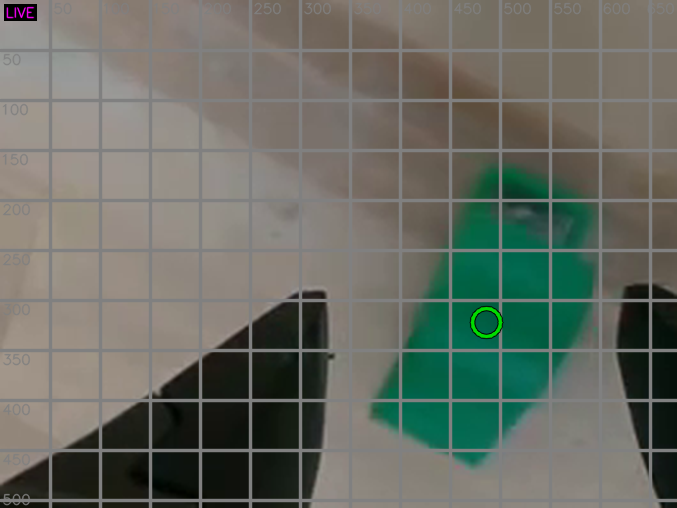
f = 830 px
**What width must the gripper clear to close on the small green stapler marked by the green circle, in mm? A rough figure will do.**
17 millimeters

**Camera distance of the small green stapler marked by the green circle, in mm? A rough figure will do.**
94 millimeters

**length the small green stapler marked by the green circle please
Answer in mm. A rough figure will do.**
39 millimeters

